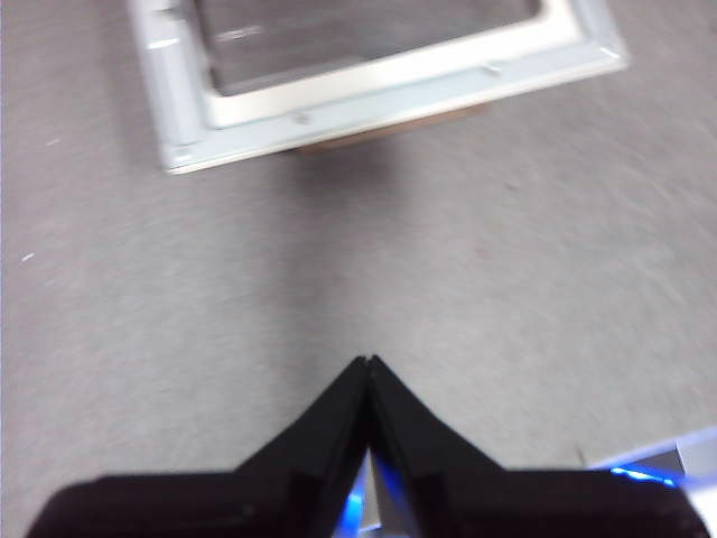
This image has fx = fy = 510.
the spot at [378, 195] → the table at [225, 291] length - 12.2cm
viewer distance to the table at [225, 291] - 33.8cm
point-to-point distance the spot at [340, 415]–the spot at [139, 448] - 27.6cm
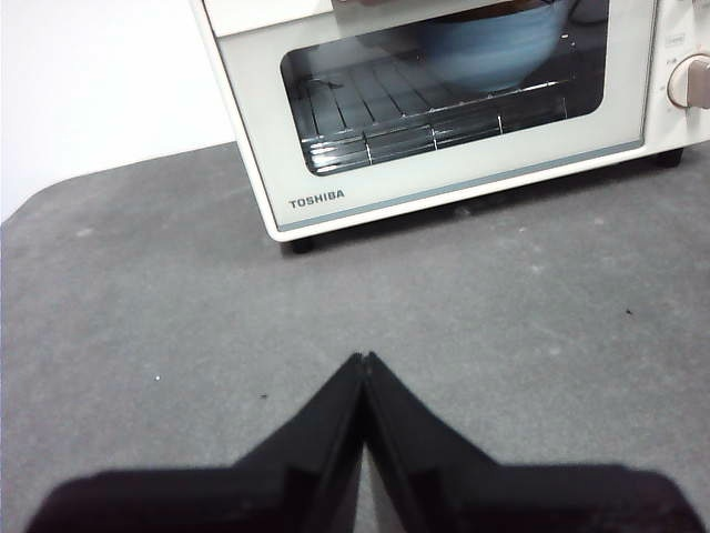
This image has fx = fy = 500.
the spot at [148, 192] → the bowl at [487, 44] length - 43.1cm
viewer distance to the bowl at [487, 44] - 33.8cm
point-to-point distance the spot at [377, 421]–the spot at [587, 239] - 30.9cm
